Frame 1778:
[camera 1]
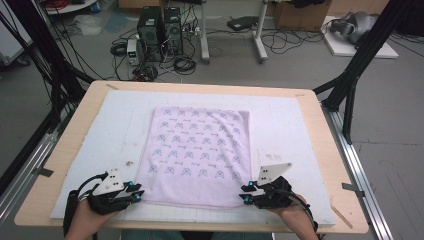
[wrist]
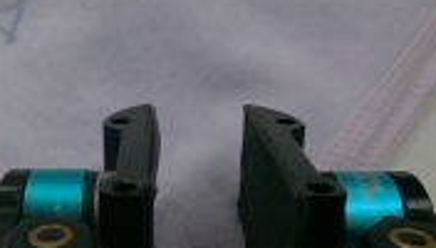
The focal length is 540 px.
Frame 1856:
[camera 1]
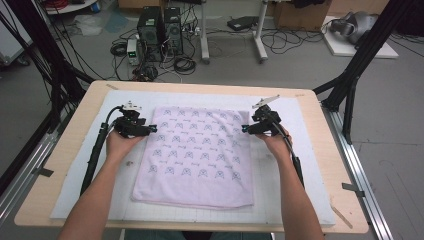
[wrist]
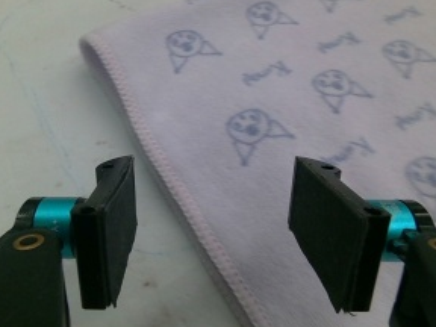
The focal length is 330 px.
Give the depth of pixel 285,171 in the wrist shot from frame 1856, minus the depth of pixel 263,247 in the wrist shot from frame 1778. 2.5 inches.
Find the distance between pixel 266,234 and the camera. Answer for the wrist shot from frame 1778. Roughly 3.5 inches.
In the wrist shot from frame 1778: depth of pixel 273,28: Roughly 5.7 inches.
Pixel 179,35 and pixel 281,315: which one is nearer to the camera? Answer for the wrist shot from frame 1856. Pixel 281,315.
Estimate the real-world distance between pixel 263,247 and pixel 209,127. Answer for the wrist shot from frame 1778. Roughly 1.5 inches.
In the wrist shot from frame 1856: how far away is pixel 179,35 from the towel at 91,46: Roughly 1.9 inches.
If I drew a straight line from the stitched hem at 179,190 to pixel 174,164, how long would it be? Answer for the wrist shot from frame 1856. Roughly 0.5 inches.
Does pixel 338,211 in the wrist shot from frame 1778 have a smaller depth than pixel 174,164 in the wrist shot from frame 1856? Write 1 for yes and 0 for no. 1
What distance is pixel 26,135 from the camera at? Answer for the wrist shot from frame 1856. Roughly 5.6 inches.
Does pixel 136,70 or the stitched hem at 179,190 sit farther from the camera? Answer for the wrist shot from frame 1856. Pixel 136,70.
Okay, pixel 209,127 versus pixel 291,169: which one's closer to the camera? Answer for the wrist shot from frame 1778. Pixel 291,169.
